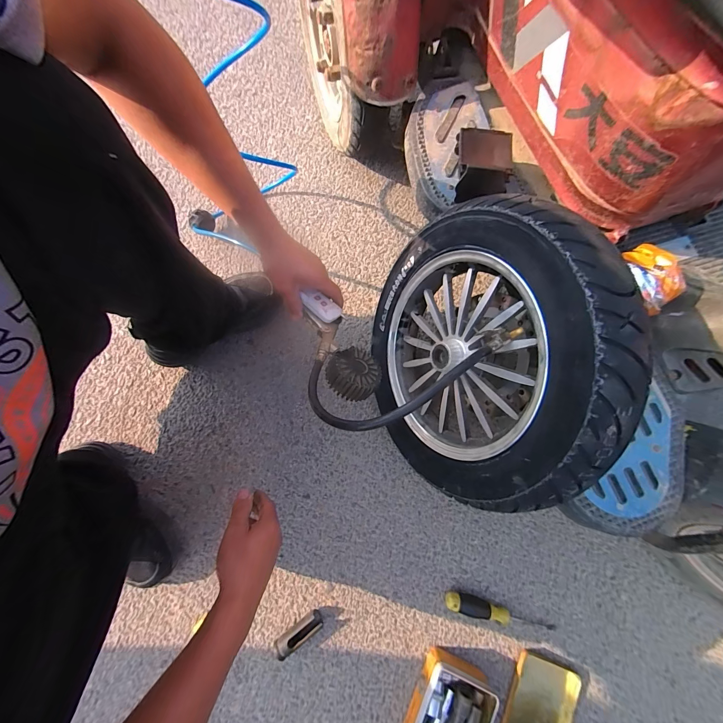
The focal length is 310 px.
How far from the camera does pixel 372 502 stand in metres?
0.557

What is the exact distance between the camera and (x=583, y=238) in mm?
269

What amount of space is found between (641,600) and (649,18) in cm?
80.1

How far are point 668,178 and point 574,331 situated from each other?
8.49 inches

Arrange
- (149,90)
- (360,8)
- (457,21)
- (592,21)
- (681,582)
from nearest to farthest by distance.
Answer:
(149,90) < (592,21) < (360,8) < (457,21) < (681,582)

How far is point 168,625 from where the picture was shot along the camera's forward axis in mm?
508

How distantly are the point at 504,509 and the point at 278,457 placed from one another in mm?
384

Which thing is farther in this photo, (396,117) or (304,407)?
(396,117)

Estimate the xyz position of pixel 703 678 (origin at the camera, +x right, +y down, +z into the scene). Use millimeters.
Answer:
(571, 529, 513)

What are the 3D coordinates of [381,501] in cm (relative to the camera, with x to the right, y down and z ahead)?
(3.7, 25.3, 55.8)

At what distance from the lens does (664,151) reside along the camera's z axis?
11.78 inches

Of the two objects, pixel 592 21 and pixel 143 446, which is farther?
pixel 143 446

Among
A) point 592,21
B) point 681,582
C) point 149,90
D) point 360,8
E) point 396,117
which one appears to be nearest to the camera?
point 149,90

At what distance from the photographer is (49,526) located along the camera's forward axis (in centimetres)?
38.8

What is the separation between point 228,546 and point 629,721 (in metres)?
0.709

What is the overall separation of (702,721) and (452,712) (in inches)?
16.49

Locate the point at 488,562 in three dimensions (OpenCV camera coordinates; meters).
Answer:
(0.223, 0.354, 0.541)

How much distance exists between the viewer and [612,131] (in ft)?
1.061

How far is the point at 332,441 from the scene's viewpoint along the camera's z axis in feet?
1.891

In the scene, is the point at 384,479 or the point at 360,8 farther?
the point at 384,479

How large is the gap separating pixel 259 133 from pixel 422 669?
110.0cm

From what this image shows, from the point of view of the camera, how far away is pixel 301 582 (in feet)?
1.733

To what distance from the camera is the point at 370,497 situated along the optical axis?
55.9 centimetres
